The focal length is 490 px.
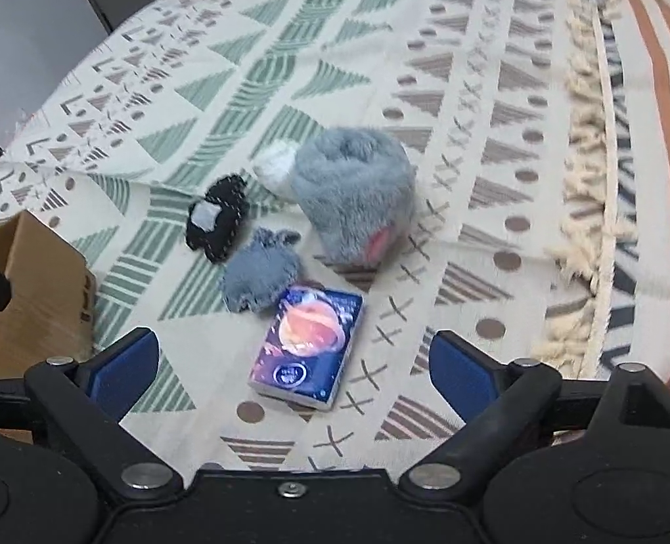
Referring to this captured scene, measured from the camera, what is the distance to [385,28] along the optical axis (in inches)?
18.65

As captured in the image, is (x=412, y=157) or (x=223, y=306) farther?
(x=412, y=157)

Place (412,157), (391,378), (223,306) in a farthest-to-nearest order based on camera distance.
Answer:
1. (412,157)
2. (223,306)
3. (391,378)

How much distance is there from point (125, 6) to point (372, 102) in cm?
151.2

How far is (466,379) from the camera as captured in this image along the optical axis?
11.5 centimetres

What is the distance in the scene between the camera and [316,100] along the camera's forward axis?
1.418ft

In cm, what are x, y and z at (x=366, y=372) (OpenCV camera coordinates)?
(1.9, 6.0, 28.8)

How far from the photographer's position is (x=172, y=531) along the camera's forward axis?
49 millimetres

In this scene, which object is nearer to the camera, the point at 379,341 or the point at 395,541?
the point at 395,541

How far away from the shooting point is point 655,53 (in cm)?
35.2

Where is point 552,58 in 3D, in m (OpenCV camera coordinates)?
(0.210, -0.194, 0.400)

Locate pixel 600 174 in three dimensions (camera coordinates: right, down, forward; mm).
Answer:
(192, -64, 311)

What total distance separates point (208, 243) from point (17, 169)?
0.388m

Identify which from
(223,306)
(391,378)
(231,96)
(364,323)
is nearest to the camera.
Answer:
(391,378)

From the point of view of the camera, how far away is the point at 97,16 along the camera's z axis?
151.2cm

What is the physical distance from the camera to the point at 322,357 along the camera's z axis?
0.928 feet

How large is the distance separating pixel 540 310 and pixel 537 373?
0.663 feet

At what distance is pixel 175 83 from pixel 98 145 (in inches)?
4.77

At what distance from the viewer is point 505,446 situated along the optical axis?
0.224ft

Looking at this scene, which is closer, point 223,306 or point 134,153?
point 223,306

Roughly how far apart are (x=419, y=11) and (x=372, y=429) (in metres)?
0.433

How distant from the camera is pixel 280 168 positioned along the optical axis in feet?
1.178

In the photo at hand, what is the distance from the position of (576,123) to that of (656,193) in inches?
3.65
